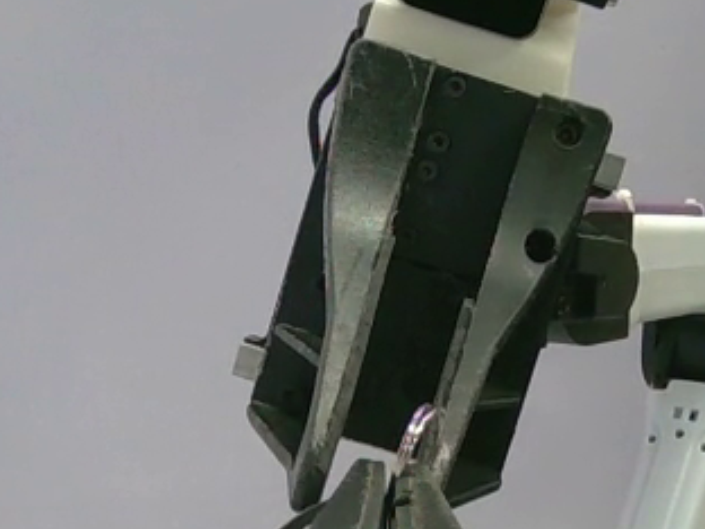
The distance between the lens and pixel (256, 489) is 84.0 centimetres.
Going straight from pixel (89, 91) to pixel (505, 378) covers 65.1 centimetres.
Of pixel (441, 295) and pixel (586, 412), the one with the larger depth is pixel (586, 412).
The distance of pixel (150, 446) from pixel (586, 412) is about 41.7 centimetres.
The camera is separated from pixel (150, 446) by 85.0 centimetres.
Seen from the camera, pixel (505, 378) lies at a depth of 22.7 centimetres.
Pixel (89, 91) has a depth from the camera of 79.4 centimetres.
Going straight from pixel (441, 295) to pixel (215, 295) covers 60.1 centimetres.
